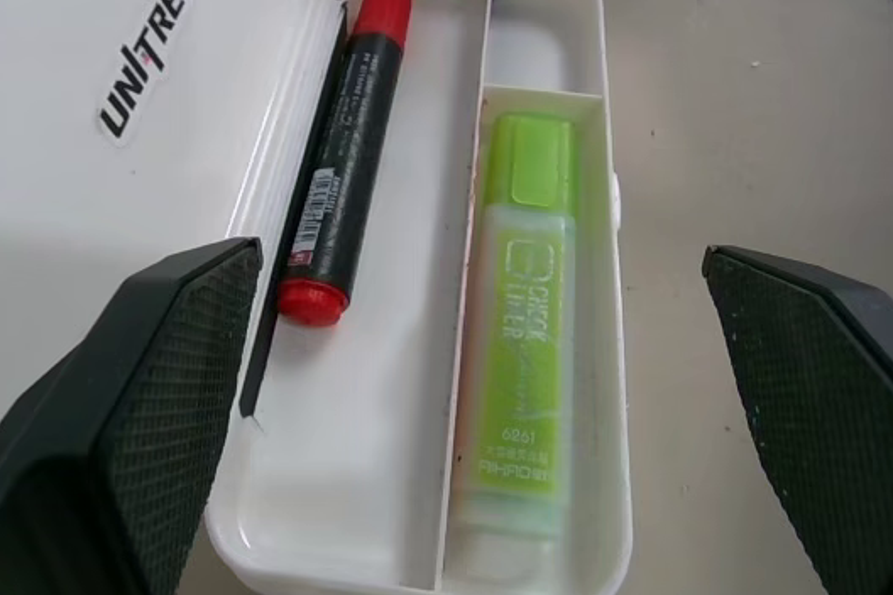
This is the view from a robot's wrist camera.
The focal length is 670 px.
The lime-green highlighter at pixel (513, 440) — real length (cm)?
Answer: Maybe 10.7 cm.
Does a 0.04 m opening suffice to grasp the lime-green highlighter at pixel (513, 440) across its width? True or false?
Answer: True
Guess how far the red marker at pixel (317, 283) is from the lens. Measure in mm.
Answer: Its depth is about 157 mm.
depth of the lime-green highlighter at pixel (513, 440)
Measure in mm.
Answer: Looks like 142 mm.
